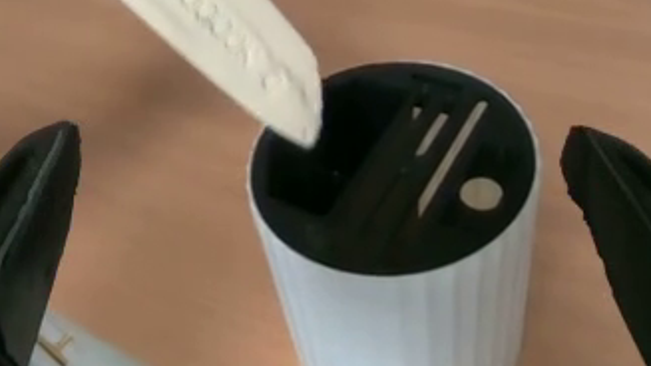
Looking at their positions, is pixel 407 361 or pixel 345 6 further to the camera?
pixel 345 6

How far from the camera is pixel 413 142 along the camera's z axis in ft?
1.12

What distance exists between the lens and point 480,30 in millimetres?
714

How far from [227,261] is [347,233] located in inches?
10.70

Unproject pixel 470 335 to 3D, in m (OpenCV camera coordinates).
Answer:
(0.074, 0.079, 0.344)

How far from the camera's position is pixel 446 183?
325 mm

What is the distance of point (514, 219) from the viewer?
305 mm

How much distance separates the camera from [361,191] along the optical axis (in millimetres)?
330

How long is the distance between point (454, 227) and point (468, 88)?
0.08 meters

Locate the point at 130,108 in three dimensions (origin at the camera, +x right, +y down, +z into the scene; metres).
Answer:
(-0.229, -0.087, 0.745)

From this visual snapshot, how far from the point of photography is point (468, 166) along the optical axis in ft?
1.08

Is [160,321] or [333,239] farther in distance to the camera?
[160,321]

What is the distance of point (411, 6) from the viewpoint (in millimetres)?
762

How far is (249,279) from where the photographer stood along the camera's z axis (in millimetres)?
550

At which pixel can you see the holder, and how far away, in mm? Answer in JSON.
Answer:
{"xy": [401, 297], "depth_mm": 305}

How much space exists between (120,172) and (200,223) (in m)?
0.13

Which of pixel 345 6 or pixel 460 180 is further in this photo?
pixel 345 6

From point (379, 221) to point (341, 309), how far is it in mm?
48
